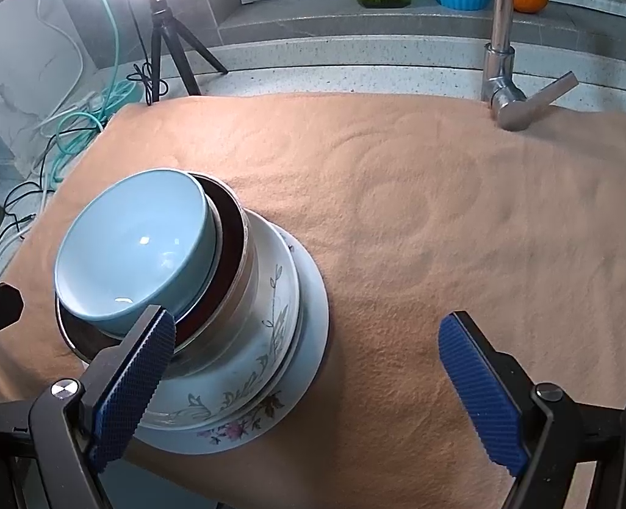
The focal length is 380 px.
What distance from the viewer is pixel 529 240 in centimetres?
28.0

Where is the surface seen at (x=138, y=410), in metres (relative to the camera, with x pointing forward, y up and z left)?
(0.086, -0.043, 0.045)

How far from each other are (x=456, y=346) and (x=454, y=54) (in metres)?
0.516

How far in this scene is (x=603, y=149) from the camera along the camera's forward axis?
0.307 meters

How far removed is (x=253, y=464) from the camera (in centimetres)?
23.1

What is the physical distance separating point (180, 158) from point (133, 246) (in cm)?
24.3

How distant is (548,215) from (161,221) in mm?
311

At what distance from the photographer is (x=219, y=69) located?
0.590m

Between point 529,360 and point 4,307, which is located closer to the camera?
point 4,307

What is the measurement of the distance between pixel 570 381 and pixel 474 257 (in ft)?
0.418

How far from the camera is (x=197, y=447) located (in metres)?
0.218

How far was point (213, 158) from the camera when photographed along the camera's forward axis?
0.413 meters

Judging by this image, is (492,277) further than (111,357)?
Yes

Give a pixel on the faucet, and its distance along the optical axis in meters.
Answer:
(504, 26), 0.301 meters

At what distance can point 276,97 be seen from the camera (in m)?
0.462

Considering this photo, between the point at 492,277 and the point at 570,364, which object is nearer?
the point at 570,364

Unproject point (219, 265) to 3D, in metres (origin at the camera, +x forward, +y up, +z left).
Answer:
(0.196, -0.006, 0.050)

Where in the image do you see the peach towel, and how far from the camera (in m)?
[516, 221], 0.293 m

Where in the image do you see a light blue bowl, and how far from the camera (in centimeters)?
[132,252], 21.3 centimeters

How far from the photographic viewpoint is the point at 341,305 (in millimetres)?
286
